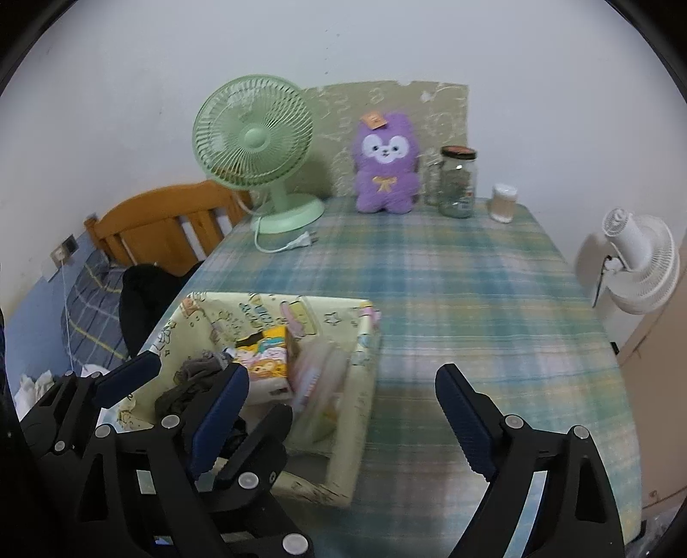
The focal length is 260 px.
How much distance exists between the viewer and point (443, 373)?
0.105 meters

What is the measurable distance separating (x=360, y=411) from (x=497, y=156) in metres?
0.618

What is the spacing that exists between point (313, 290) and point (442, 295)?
0.181 m

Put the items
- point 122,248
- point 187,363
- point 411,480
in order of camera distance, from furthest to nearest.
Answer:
point 122,248 > point 187,363 > point 411,480

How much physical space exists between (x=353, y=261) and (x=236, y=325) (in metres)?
0.222

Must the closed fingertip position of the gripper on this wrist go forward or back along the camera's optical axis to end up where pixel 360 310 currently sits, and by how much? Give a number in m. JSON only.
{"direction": "forward", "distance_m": 0.079}

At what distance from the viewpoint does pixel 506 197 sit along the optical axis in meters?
0.430

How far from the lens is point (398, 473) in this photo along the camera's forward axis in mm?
191

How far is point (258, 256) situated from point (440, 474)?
0.442 meters

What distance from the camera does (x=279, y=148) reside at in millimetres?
389

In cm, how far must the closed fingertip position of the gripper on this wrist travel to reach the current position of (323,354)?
9.5

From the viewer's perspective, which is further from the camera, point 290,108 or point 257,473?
point 290,108

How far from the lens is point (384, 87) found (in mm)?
428

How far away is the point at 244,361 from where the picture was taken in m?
0.200

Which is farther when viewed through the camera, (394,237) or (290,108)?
(394,237)

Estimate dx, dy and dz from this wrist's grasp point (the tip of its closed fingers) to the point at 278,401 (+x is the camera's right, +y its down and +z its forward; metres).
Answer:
(-0.049, 0.044, 0.057)

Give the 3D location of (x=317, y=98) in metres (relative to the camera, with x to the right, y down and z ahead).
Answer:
(-0.054, -0.439, 0.466)

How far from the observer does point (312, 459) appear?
0.664ft

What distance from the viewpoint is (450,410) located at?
9.5 centimetres

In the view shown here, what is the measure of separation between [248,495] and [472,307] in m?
0.330

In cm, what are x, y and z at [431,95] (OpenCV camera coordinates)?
(19.1, -42.7, 41.9)

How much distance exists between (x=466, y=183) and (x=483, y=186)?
0.481 feet

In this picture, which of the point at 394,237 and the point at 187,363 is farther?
the point at 394,237

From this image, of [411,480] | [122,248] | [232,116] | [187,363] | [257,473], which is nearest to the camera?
[257,473]

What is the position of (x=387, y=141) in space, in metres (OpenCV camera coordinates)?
(0.092, -0.308, 0.457)

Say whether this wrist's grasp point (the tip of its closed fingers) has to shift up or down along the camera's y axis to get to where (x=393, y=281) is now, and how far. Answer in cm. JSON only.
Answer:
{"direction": "up", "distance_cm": 5.7}

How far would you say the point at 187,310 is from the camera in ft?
0.803
